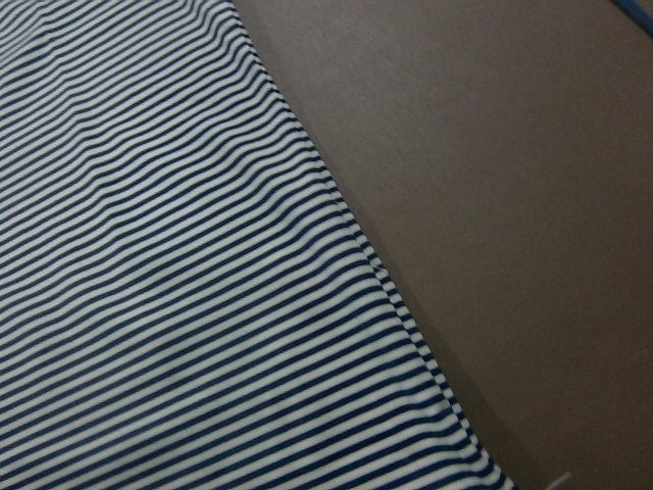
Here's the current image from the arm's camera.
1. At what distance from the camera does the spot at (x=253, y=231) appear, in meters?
roughly 0.233 meters
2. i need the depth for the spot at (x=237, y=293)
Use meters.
roughly 0.230 meters
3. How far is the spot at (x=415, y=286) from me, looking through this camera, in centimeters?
roughly 21.4 centimeters
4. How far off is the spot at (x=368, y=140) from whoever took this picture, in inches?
roughly 9.2 inches
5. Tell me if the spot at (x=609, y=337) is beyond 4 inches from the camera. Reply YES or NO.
YES
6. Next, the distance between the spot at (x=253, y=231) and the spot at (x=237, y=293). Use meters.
roughly 0.031 meters
